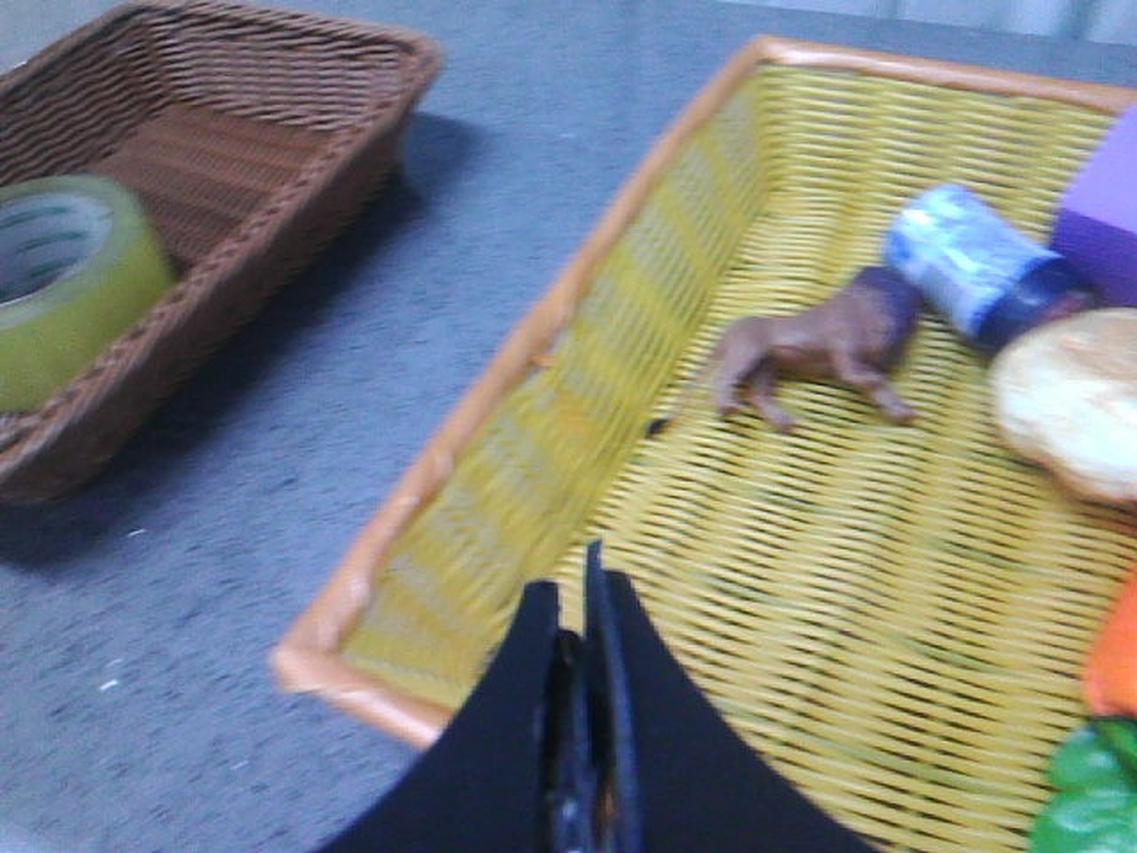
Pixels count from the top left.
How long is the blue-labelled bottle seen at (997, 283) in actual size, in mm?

Around 77 mm long.

